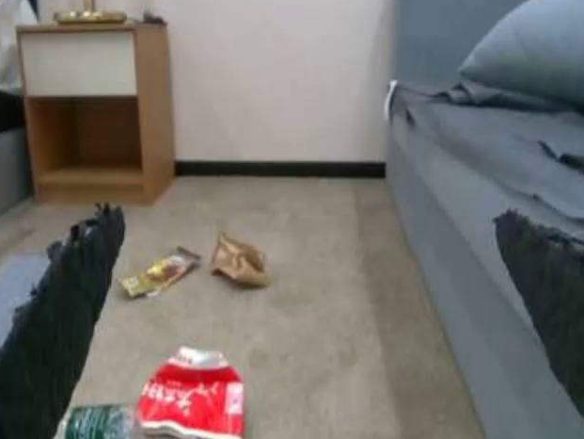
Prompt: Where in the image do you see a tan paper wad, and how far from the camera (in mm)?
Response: (239, 260), 1022 millimeters

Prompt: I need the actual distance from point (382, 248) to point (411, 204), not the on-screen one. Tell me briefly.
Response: About 120 millimeters.

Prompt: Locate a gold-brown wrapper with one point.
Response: (159, 270)

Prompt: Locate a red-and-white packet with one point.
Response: (194, 397)

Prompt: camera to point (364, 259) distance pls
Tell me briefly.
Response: It's about 1150 millimeters away.

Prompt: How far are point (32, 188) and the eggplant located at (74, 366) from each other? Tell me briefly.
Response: I don't see an eggplant.

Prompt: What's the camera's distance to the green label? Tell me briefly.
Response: It's about 561 millimeters away.

